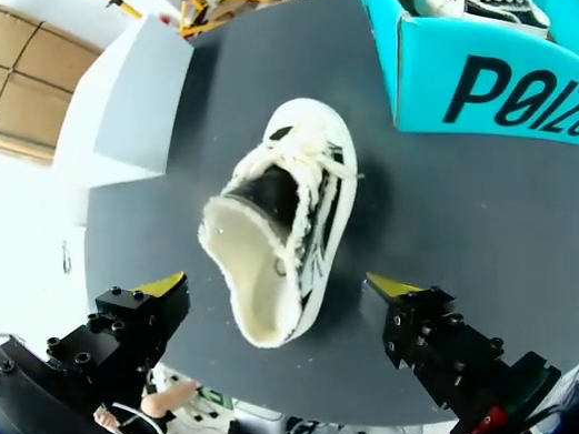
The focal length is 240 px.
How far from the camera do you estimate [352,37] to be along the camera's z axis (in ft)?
0.817

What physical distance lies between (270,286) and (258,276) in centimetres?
1.6

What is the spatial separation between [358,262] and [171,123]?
37.2cm

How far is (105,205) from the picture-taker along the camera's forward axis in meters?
0.443

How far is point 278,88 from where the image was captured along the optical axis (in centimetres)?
28.6

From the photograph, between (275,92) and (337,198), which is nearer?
(337,198)

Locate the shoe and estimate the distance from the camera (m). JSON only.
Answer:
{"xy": [282, 211], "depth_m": 0.158}

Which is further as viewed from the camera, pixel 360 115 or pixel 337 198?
pixel 360 115

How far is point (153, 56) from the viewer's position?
0.287 meters

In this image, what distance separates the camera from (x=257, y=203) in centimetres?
15.1

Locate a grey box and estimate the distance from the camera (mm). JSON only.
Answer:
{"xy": [128, 100], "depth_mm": 263}

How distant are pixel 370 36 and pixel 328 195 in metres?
0.248

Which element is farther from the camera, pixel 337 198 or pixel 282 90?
pixel 282 90

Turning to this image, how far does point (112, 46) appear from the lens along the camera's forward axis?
297 millimetres

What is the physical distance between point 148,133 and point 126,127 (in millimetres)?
46

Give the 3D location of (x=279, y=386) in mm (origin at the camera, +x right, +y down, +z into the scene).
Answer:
(-9, 222, 247)

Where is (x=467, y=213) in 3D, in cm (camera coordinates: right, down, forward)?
(18.2, 0.1, 19.1)

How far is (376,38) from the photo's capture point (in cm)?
21.1

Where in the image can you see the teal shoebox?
(500, 100)

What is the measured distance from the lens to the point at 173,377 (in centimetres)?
128.8
